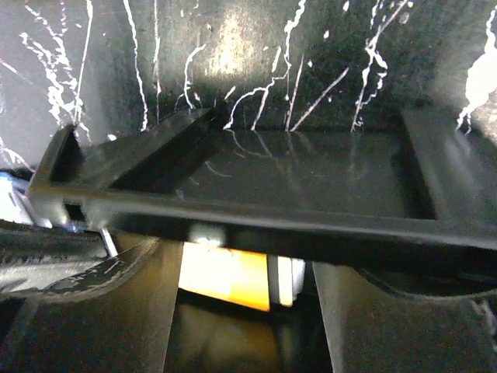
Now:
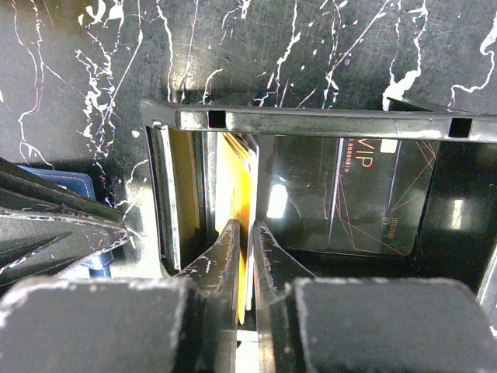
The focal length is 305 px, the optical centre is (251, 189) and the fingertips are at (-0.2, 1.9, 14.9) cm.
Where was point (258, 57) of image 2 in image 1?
[254, 23]
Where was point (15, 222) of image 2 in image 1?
out of view
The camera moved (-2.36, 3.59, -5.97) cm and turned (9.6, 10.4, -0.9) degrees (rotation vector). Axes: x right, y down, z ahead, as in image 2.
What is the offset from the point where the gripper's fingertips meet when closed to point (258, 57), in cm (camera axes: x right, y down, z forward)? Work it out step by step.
Match in image 1: (254, 23)
Lens distortion: small
Corrected for the turn = (254, 23) rotated by (-9.6, -10.4, 0.9) degrees = (202, 82)
Disparity in x = 202 − 258 = -56 px
Pixels from centre = 202 − 251 = -49 px
Depth = (focal length × move right − pixels from centre × move ahead) ÷ disparity = (305 × (-2.36) − (-49) × (-5.97)) ÷ (-56) = (-719.8 − 292.53) ÷ (-56) = -1012.33 ÷ (-56) = 18.1 cm
Right of the camera = (x − centre x) × depth ÷ focal length = (258 − 251) × 18.1 ÷ 305 = 0.4 cm
Down from the camera = (y − centre y) × depth ÷ focal length = (57 − 189) × 18.1 ÷ 305 = -7.8 cm
Offset = (right, down, depth) − fingertips = (0.4, -7.8, 18.1) − (-0.2, 1.9, 14.9) = (0.6, -9.7, 3.2) cm
Is that point where the fingertips would close? no
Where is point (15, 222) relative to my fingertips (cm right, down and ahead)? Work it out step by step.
Match in image 1: out of view, so can't triangulate
Estimated depth ≈ 13.9 cm
Right of the camera = (x − centre x) × depth ÷ focal length = (15 − 251) × 13.9 ÷ 305 = -10.8 cm
Down from the camera = (y − centre y) × depth ÷ focal length = (222 − 189) × 13.9 ÷ 305 = 1.5 cm
Offset = (right, down, depth) − fingertips = (-10.8, 1.5, 13.9) − (-0.2, 1.9, 14.9) = (-10.6, -0.4, -1.0) cm
Is that point where the fingertips would close? no
